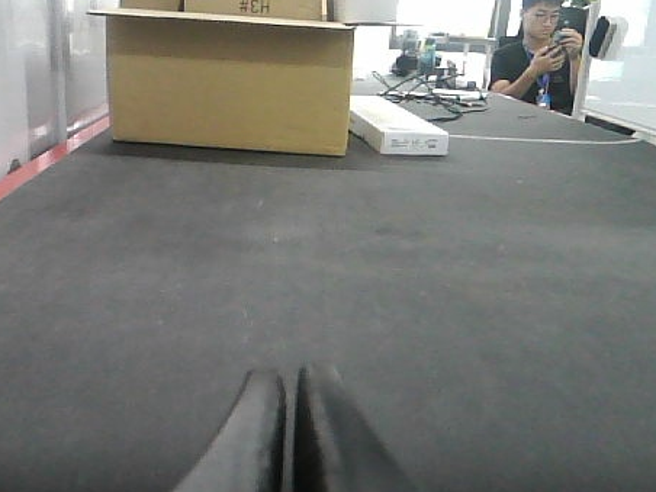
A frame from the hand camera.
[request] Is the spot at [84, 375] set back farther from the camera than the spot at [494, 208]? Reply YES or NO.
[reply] NO
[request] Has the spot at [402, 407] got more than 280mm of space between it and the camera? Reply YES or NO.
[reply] YES
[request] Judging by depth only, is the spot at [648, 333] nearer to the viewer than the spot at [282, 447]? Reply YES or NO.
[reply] NO
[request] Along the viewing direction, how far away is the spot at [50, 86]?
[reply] 1350mm
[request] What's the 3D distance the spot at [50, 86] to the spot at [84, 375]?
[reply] 983mm
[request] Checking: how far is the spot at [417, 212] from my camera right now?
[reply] 1019mm
